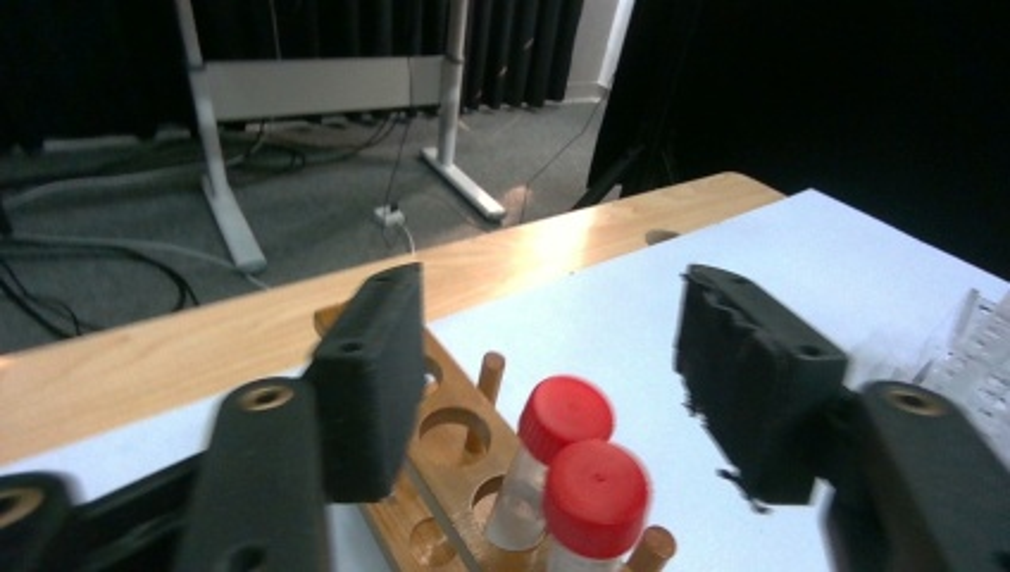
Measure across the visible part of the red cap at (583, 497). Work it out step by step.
Real size ≈ 1.9 cm
Edges: (546, 491), (647, 508)
Size in pixels = √((647 - 546)² + (508 - 491)²) = 102 px
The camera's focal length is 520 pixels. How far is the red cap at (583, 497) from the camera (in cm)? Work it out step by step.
Depth = focal length · real size / size in pixels = 520 · 1.9 / 102 = 9.7 cm
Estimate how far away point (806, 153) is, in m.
1.160
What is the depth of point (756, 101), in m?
1.253
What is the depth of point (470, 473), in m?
0.155
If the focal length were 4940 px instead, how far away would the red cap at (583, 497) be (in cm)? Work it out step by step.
Depth = focal length · real size / size in pixels = 4940 · 1.9 / 102 = 92.0 cm
